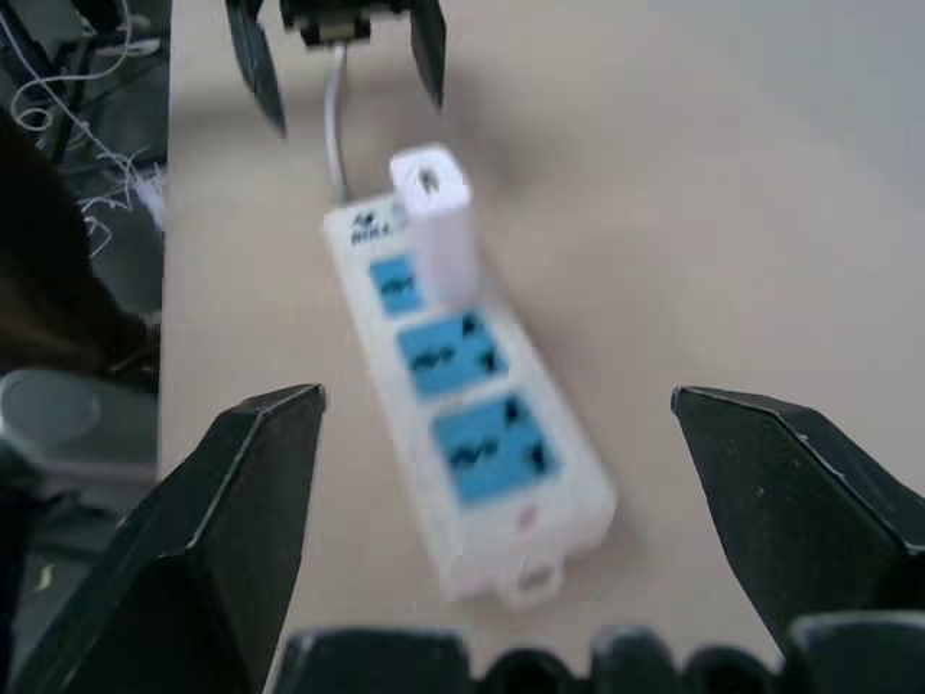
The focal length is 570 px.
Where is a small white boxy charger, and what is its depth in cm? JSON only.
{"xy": [428, 180], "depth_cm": 20.3}
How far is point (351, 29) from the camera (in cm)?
29.3
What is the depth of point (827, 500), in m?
0.07
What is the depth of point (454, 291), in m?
0.22
